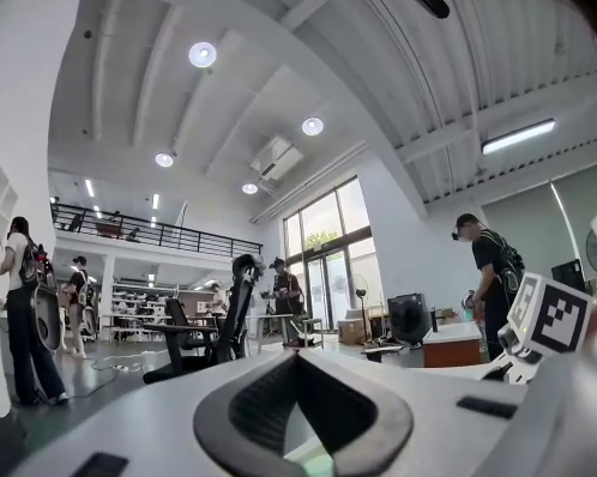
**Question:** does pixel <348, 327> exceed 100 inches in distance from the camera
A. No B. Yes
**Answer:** B

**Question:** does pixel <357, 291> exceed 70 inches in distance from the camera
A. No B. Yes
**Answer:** B

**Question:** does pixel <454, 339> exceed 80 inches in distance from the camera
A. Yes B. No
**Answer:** B

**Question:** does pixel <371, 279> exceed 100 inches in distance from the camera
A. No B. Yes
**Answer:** B

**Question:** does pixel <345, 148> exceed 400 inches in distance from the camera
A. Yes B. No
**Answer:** B

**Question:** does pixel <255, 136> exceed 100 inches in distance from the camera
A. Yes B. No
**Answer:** A

